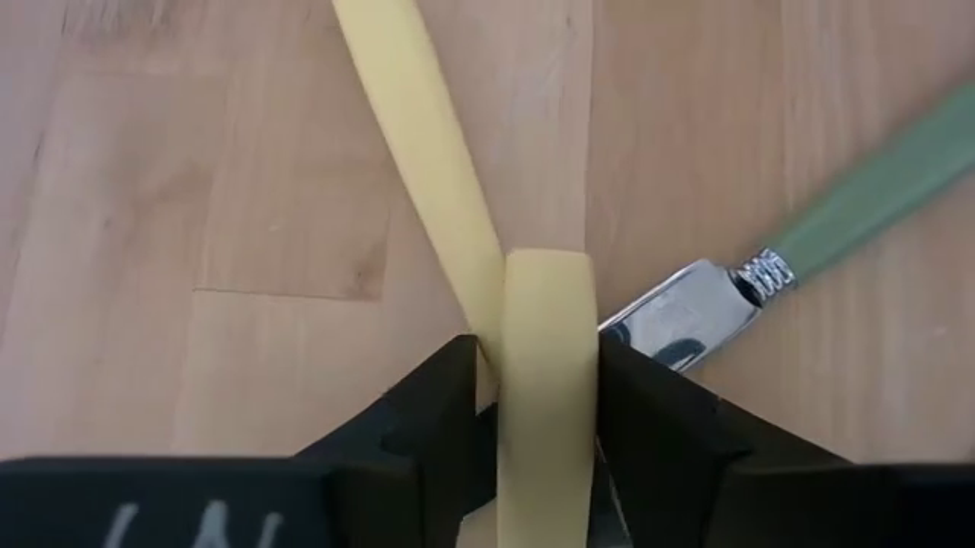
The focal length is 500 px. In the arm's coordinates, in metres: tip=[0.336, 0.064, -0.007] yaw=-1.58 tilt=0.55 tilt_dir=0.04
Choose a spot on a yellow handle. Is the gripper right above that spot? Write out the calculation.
Yellow handle: at (544, 350)
Spot straight below the gripper: (537, 364)
Offset right in the picture ≈ 0.000 m
Offset up in the picture ≈ 0.002 m
Picture right, in the arm's axes = (cos(yaw), sin(yaw)) = (cos(-1.58), sin(-1.58)) = (-0.009, -1.000)
Picture up, in the arm's axes = (-sin(yaw), cos(yaw)) = (1.000, -0.009)
Move = offset right × picture right + offset up × picture up = 0.000 × (-0.009, -1.000) + 0.002 × (1.000, -0.009) = (0.002, 0.000) m
Target = tip + move = (0.336, 0.064) + (0.002, 0.000) = (0.338, 0.064) m
Length of the move = √(0.002² + 0.000²) = 0.002 m
Lined up (within 0.02 m)? 0.002 < 0.02, so yes
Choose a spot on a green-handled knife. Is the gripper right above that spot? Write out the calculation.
Green-handled knife: at (869, 198)
Spot straight below the gripper: (537, 364)
Offset right in the picture ≈ 0.071 m
Offset up in the picture ≈ 0.035 m
Picture right, in the arm's axes = (cos(yaw), sin(yaw)) = (cos(-1.58), sin(-1.58)) = (-0.009, -1.000)
Picture up, in the arm's axes = (-sin(yaw), cos(yaw)) = (1.000, -0.009)
Move = offset right × picture right + offset up × picture up = 0.071 × (-0.009, -1.000) + 0.035 × (1.000, -0.009) = (0.034, -0.071) m
Target = tip + move = (0.336, 0.064) + (0.034, -0.071) = (0.370, -0.007) m
Length of the move = √(0.034² + (-0.071)²) = 0.079 m
Lined up (within 0.02 m)? 0.079 ≥ 0.02, so no
